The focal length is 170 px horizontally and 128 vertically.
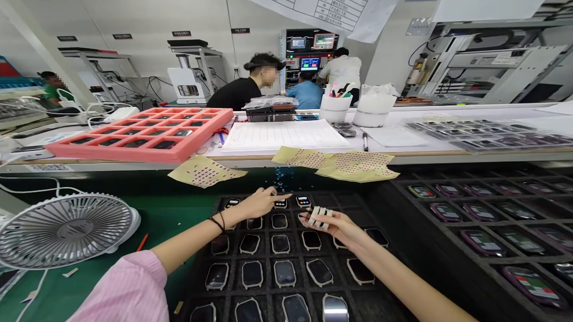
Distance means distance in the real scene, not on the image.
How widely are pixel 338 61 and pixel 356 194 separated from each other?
7.831 feet

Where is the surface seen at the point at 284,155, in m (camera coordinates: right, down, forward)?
(-0.005, -0.016, 0.364)

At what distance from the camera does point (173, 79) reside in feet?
6.135

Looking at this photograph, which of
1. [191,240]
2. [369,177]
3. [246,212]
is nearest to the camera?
[191,240]

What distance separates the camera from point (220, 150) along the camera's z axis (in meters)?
0.371

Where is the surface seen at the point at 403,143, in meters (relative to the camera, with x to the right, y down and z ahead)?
(0.277, -0.057, 0.429)

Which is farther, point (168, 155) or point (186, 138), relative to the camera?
point (186, 138)

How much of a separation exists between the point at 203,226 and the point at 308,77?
8.120ft

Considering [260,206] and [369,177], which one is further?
[369,177]

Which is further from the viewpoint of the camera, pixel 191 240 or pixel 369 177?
pixel 369 177

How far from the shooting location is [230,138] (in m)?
0.430

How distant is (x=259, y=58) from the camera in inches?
41.55

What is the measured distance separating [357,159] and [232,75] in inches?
127.78

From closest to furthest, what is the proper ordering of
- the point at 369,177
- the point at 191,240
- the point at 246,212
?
the point at 191,240 < the point at 246,212 < the point at 369,177

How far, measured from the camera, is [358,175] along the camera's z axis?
441 mm

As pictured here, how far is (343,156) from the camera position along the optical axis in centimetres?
39.2

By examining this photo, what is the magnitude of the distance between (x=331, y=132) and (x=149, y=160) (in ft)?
1.445

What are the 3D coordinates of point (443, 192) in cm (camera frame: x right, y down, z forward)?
(36.1, 9.5, 43.3)

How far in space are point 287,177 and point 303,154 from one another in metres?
0.306

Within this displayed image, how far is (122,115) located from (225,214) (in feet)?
1.967

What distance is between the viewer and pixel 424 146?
0.421m

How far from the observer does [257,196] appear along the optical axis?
0.415 meters

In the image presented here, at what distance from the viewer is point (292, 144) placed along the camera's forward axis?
406mm
